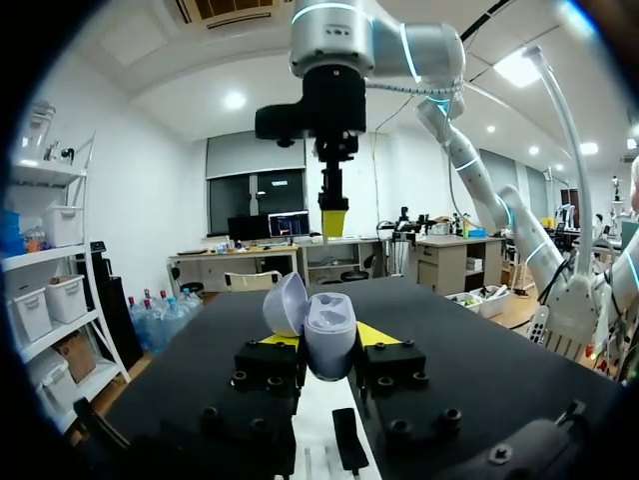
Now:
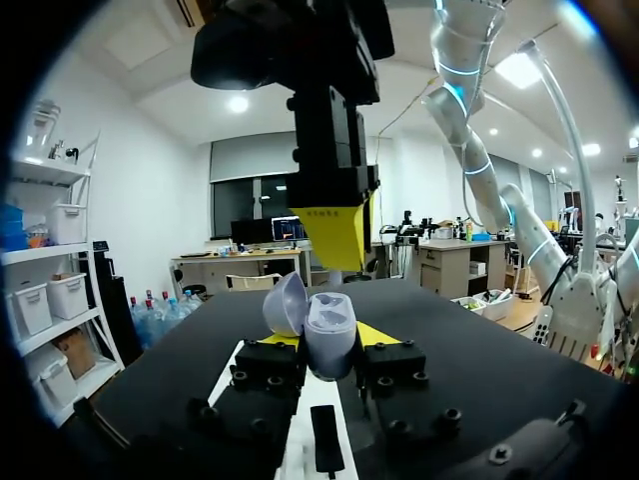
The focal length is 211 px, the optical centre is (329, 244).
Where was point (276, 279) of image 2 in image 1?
[274, 277]
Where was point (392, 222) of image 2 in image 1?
[389, 218]
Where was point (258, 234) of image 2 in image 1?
[254, 230]
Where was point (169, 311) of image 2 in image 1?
[168, 310]
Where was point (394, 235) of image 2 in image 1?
[391, 231]
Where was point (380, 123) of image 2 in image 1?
[378, 119]
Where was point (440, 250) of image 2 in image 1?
[437, 246]
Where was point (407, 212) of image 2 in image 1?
[404, 208]
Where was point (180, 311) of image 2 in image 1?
[178, 310]
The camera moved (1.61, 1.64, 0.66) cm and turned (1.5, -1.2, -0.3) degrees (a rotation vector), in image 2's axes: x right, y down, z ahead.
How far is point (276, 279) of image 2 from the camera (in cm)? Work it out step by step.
Match in image 1: (274, 277)
Lens distortion: small
Without the rotation = (274, 277) rotated by (-1.5, 1.2, 0.3) degrees = (278, 282)
Parallax in y = 282 - 279 = 3 px, too small to triangulate
Depth by eye ~ 147.4 cm
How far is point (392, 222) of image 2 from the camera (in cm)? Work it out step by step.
Match in image 1: (389, 218)
Lens distortion: small
Without the rotation = (389, 218) rotated by (-1.5, 1.2, 0.3) degrees = (394, 224)
Parallax in x = 394 - 392 = 2 px, too small to triangulate
Depth by eye ~ 295.9 cm
